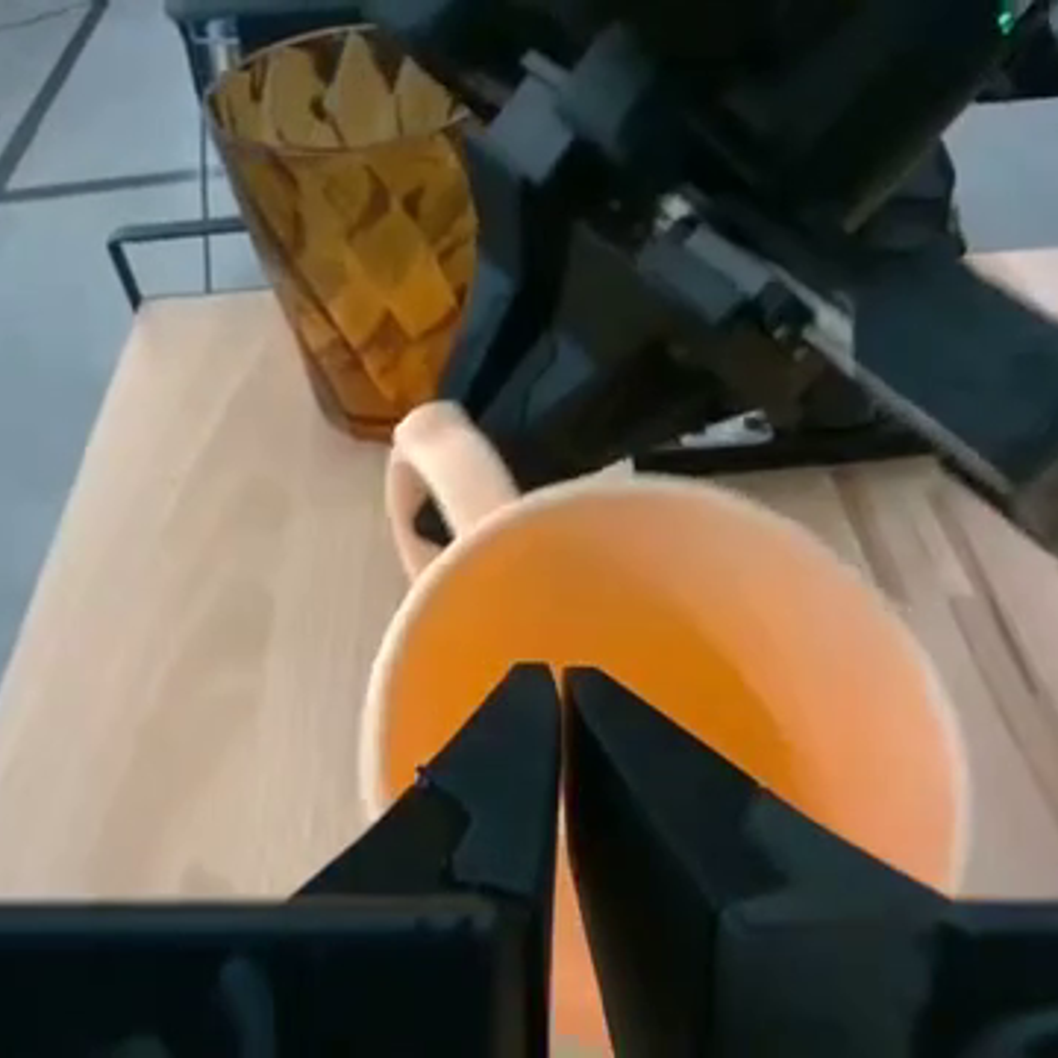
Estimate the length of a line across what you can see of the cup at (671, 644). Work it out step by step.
Physical size ≈ 8.0 cm
Opposite edges: (401, 608), (937, 680)
Size in the image = √((937 − 401)² + (680 − 608)²) = 541 px
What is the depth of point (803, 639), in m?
0.153
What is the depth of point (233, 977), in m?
0.035
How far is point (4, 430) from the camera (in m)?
1.915
